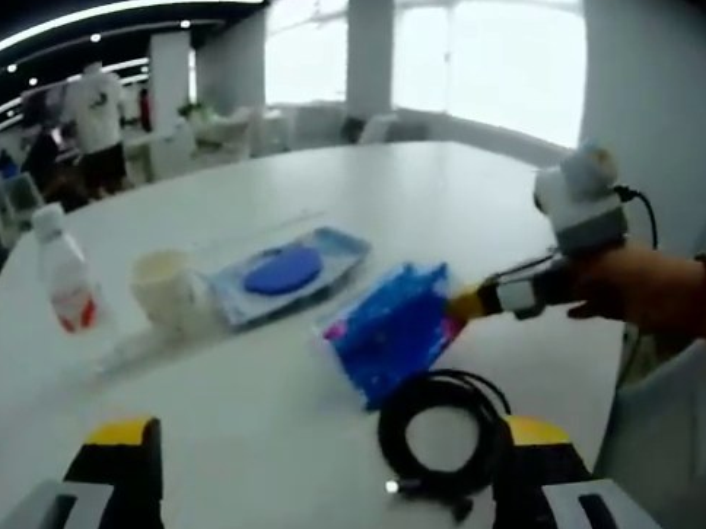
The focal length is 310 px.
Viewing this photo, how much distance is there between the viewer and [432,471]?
18.0 cm

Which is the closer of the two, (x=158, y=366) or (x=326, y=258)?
(x=158, y=366)

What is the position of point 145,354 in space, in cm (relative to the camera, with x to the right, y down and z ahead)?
(-21.3, 9.0, 25.7)

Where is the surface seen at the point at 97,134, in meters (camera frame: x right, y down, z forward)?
(-1.877, -1.049, 1.589)

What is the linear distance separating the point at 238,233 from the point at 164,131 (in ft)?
9.628

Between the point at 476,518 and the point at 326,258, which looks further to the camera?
the point at 326,258

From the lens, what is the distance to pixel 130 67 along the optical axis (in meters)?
3.811

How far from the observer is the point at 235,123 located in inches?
107.87

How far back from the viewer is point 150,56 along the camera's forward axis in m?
3.532

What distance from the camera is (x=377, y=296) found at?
280 millimetres

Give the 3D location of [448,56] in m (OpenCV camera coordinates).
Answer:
(0.838, -1.762, 2.097)

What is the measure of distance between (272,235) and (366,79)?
291.0cm

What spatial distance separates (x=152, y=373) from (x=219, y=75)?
19.851ft

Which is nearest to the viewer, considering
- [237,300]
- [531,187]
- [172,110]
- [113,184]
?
[237,300]

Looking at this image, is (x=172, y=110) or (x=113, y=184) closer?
(x=113, y=184)

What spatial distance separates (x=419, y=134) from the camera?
2584 millimetres

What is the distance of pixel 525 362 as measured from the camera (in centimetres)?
28.6

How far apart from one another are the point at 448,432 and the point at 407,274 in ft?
0.488

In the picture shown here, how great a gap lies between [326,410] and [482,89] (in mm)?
2584

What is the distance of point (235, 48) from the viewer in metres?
4.039

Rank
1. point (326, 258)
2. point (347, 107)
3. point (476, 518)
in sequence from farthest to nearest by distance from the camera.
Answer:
point (347, 107) → point (326, 258) → point (476, 518)

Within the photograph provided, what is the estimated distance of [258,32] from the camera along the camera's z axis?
356.8 cm

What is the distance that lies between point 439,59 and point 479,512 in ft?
9.449
